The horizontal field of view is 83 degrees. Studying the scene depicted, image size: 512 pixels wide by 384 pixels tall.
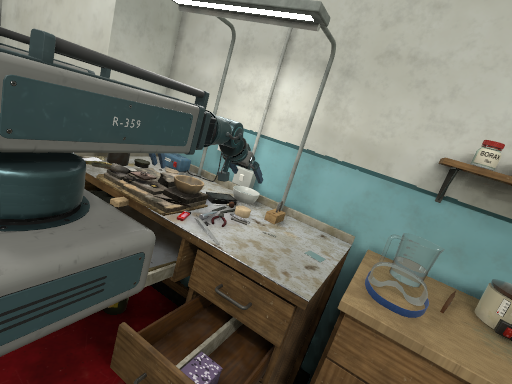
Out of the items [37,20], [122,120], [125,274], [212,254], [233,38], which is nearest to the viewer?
[125,274]

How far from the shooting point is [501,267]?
0.980 meters

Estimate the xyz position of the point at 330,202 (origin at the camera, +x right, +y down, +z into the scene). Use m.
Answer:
(0.319, 0.045, 1.238)

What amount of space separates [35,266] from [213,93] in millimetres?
1360

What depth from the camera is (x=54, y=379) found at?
1121 millimetres

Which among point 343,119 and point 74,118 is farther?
point 343,119

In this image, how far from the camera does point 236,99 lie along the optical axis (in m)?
1.417

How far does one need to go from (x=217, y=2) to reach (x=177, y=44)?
726 mm

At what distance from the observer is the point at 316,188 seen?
1.263 meters

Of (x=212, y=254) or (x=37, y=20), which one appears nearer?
(x=212, y=254)

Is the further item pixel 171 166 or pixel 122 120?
pixel 171 166

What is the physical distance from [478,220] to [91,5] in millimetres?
1805

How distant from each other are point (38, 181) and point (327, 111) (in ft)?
3.656

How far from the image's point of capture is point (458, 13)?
98.1 cm

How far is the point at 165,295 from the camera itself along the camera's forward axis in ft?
5.743

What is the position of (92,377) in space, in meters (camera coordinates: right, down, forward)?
(-0.661, 0.750, 1.170)

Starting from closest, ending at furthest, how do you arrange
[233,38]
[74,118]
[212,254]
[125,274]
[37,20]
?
[74,118] → [125,274] → [212,254] → [233,38] → [37,20]

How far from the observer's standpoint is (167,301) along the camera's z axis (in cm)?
171.9

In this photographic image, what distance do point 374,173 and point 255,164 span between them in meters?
0.587

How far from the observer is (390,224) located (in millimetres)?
1133

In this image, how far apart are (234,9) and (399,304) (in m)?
1.022

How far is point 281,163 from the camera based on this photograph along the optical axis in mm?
1331

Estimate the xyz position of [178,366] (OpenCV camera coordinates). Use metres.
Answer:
(-0.182, 0.411, 0.682)
